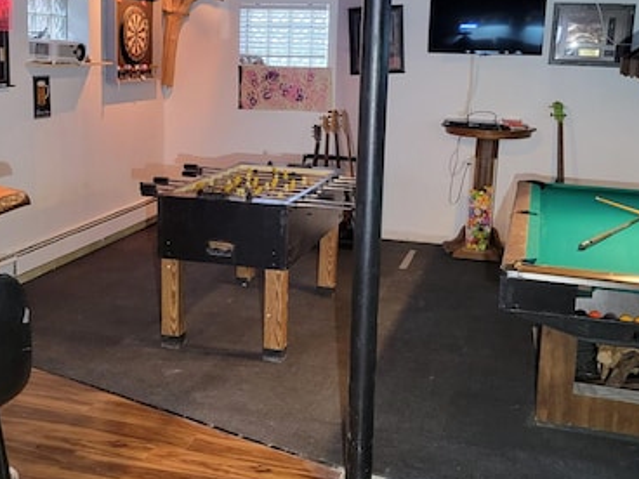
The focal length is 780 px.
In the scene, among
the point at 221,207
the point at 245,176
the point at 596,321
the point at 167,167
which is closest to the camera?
the point at 596,321

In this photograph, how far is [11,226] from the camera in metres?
5.21

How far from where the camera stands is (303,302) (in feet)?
17.4

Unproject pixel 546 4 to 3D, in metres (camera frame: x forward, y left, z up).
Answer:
(6.39, -1.84, 1.92)

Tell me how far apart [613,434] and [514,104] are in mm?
3590

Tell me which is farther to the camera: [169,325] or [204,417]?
[169,325]

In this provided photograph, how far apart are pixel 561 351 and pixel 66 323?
2833 mm

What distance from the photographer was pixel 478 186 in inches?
260

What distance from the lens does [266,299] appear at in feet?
14.1

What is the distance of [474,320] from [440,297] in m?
0.46

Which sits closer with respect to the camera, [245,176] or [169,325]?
[169,325]

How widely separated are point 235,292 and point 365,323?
2.60 meters

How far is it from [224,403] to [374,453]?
2.60ft

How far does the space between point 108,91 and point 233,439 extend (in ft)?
12.5

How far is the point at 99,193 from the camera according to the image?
636cm

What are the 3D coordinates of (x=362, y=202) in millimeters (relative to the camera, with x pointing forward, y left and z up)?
(2903, -155, 140)

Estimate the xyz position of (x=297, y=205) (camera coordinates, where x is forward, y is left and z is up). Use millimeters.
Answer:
(4244, 120, 186)

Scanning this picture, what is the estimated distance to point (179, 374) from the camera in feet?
13.5

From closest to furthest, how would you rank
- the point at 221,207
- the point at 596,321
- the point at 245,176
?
the point at 596,321 → the point at 221,207 → the point at 245,176

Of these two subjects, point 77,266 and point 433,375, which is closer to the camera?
point 433,375

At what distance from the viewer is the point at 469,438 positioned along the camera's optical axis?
361cm

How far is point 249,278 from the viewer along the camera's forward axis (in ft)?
18.8

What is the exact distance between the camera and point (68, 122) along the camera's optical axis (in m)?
5.80
